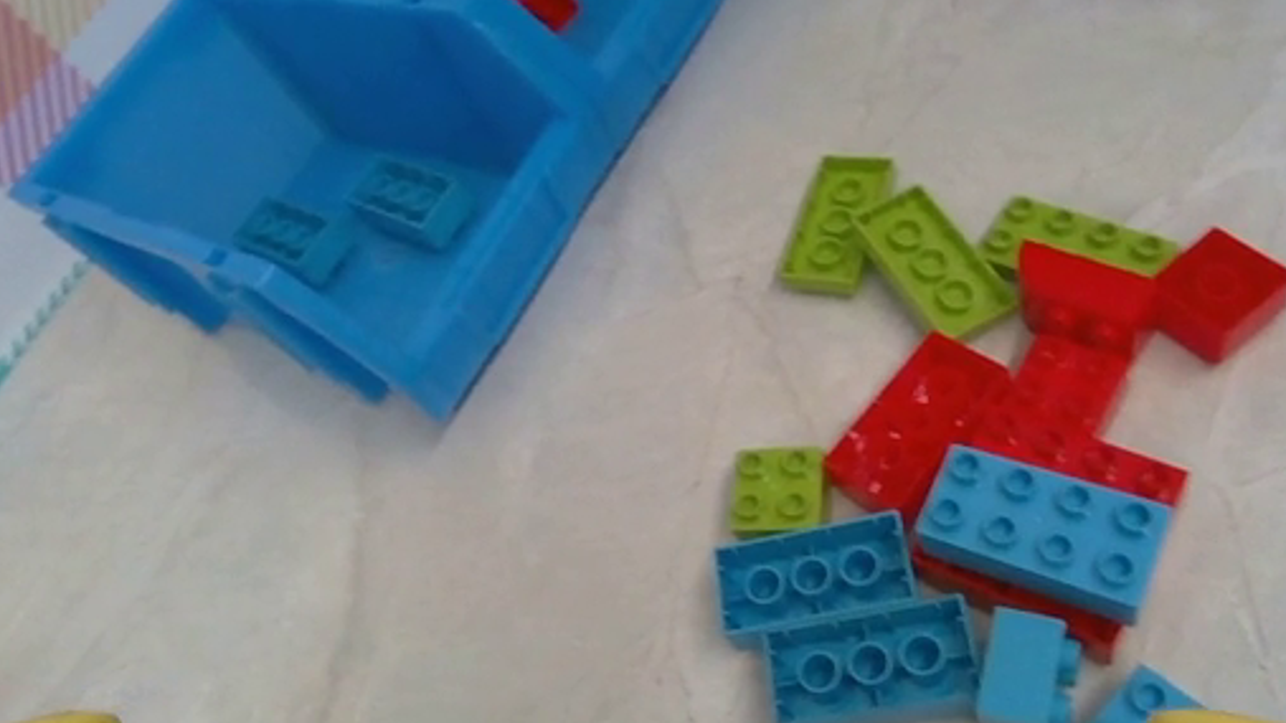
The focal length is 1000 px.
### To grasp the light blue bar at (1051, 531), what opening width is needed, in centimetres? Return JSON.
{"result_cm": 3.4}

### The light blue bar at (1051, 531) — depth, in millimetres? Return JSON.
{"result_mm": 279}

